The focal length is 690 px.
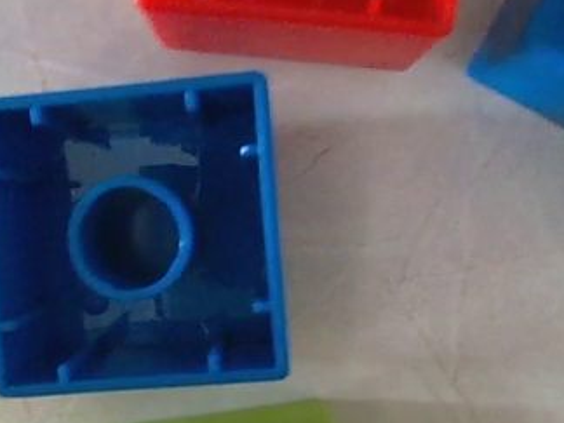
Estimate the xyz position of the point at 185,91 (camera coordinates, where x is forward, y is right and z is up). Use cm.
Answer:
(7.0, -1.0, 1.2)

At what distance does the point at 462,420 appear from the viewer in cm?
9.5

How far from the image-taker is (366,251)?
94 millimetres

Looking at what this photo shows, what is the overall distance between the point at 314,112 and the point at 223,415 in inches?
1.68

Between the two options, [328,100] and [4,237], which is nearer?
[4,237]

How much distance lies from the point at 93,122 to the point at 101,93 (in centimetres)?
1.2

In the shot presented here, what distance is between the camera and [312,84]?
0.093m

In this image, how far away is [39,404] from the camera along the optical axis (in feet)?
0.301

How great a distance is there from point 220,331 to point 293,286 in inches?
0.46

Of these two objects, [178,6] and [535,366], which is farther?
[535,366]

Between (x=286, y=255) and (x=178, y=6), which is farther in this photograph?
(x=286, y=255)

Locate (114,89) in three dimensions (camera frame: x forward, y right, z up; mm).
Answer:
(69, -17, 12)

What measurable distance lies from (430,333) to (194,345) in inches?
1.29

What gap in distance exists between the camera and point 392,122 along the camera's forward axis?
3.71 inches

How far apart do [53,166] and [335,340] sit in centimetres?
4.4

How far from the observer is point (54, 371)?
0.074 m

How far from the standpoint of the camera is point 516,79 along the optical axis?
8.7cm

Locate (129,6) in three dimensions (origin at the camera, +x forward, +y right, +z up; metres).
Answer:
(0.092, -0.020, 0.027)

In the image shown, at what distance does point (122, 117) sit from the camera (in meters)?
0.079

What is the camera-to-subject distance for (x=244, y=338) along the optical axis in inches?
3.36
